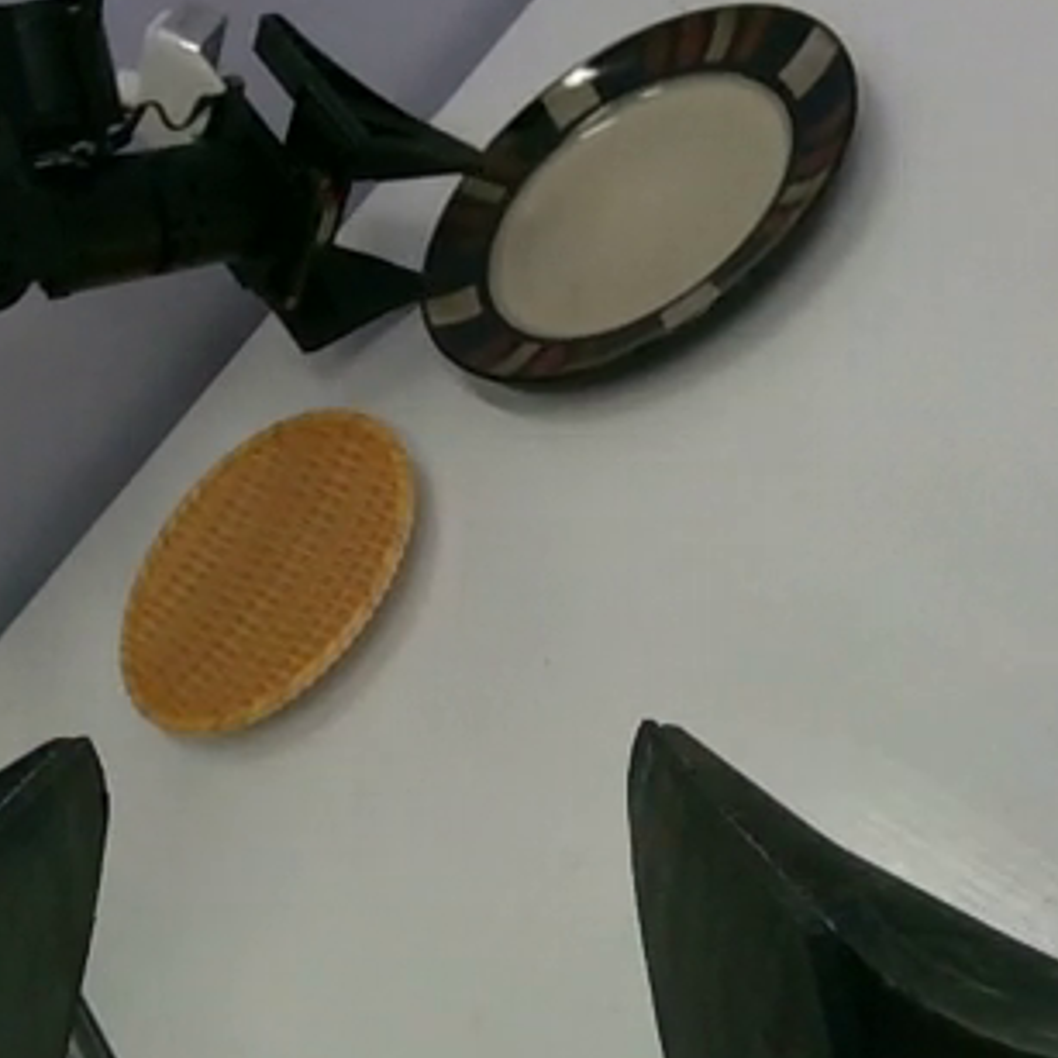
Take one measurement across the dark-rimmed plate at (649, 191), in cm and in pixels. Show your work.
Physical span ≈ 22.5 cm
Opposite edges: (430, 335), (849, 56)
Span in pixels = sqrt((849 - 430)^2 + (335 - 56)^2) = 503 px
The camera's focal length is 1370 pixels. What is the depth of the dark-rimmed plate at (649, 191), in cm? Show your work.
Depth = focal length * physical span / span in pixels = 1370 * 22.5 / 503 = 61.3 cm
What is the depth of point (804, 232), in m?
0.57
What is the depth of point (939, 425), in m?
0.48
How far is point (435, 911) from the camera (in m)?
0.50
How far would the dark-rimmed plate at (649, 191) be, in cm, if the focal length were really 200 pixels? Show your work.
Depth = focal length * physical span / span in pixels = 200 * 22.5 / 503 = 8.9 cm
